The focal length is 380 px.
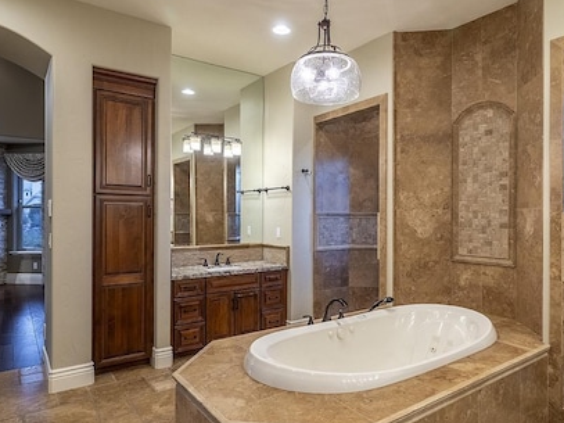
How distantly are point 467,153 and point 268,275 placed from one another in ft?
7.67

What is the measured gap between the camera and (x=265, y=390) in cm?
182

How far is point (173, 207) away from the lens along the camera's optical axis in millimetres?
4193

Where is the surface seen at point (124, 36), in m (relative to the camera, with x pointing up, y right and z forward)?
(1.46, -1.30, 3.37)

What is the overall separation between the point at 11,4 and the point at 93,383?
290 cm

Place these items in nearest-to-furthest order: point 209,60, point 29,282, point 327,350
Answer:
point 327,350, point 209,60, point 29,282

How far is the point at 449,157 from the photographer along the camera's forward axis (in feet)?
11.1

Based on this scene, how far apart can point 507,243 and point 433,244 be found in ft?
2.05

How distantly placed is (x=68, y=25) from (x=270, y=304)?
307 centimetres

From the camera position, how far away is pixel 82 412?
277 centimetres

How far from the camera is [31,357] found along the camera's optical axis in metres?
3.88

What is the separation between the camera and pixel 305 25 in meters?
3.44

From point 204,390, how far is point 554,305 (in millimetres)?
2235

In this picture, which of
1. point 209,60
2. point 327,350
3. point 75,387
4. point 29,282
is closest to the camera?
point 327,350

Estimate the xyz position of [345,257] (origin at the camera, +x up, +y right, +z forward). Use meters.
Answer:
(-0.57, 0.80, 4.65)

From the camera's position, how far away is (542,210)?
8.13 ft

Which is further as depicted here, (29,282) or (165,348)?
(29,282)

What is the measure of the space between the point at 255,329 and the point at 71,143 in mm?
2422

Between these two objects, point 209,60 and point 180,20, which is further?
point 209,60

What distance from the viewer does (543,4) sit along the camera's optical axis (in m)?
2.46

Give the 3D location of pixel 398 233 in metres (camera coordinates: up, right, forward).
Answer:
(-0.21, 1.08, 3.43)

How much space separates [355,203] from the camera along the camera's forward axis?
15.5ft

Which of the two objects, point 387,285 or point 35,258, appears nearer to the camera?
point 387,285
